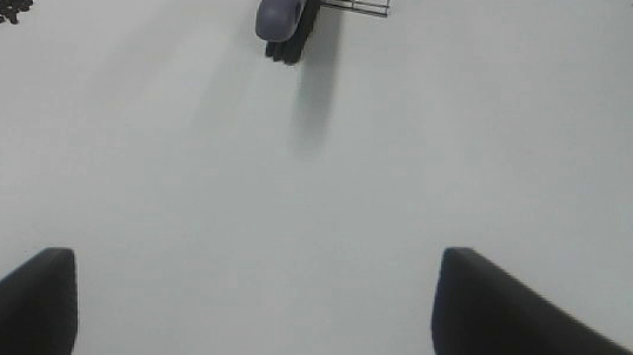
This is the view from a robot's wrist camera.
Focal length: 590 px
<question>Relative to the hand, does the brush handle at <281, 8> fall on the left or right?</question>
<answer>right</answer>
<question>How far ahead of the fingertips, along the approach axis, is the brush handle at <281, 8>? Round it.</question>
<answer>0.30 meters</answer>
